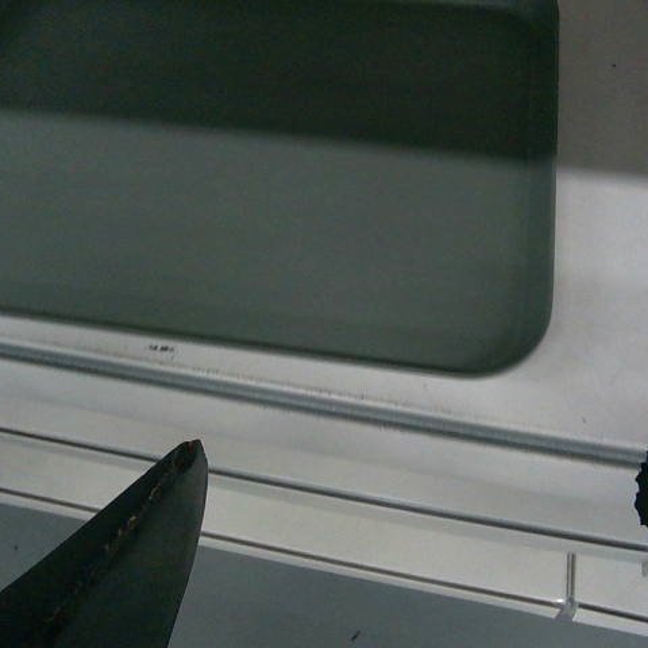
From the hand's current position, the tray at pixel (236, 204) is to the left.
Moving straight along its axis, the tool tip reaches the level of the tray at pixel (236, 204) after 18 cm.
